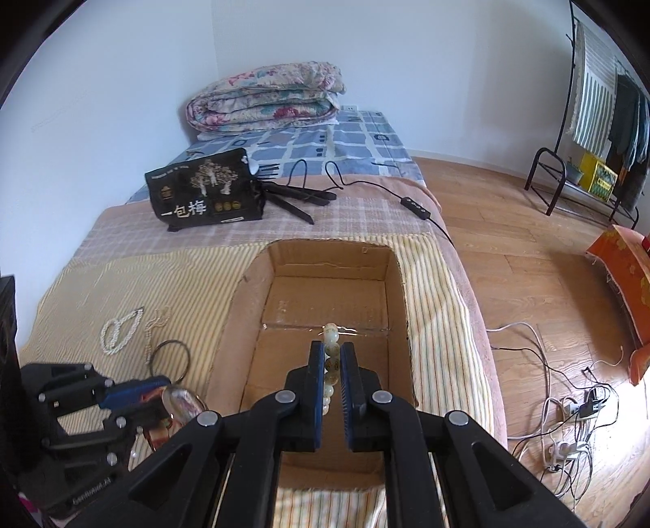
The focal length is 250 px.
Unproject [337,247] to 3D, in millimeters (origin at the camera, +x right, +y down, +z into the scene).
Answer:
(14, -44, 310)

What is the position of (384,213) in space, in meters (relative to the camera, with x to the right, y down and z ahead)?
(0.110, -0.133, 0.456)

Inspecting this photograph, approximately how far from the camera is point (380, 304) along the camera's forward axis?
0.308 m

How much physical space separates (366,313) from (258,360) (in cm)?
13.9

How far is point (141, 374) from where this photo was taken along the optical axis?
256 mm

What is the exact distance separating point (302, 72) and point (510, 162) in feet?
5.201

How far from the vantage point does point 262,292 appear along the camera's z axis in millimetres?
314

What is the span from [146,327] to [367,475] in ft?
1.159

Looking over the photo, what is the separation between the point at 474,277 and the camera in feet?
2.530

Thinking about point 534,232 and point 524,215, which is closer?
point 534,232

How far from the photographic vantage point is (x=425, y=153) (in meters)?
1.446

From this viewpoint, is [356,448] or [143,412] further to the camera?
[143,412]

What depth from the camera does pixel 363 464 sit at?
0.627 feet

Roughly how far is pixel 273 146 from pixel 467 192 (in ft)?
3.427

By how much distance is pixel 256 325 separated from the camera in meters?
0.291

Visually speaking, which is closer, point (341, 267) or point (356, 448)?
point (356, 448)

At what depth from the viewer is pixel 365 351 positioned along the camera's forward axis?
27.1 centimetres
